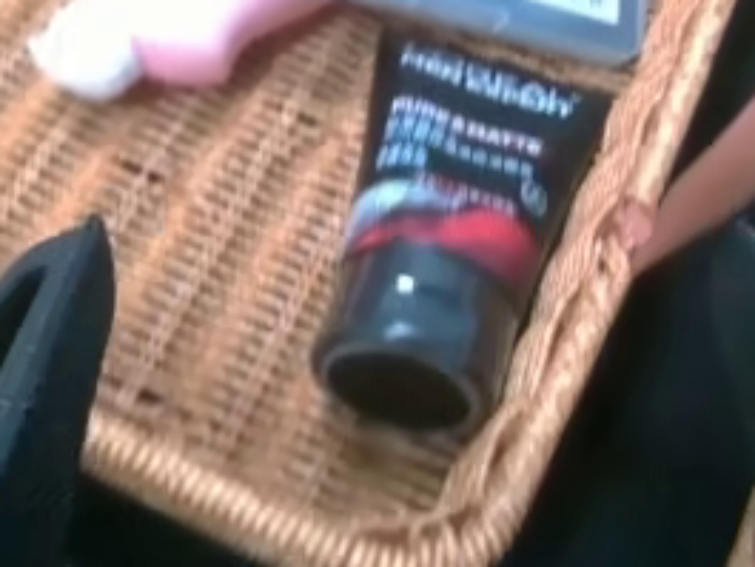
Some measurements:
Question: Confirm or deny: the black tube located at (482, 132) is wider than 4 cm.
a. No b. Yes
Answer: b

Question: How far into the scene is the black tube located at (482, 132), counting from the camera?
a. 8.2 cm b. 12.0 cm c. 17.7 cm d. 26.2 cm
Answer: d

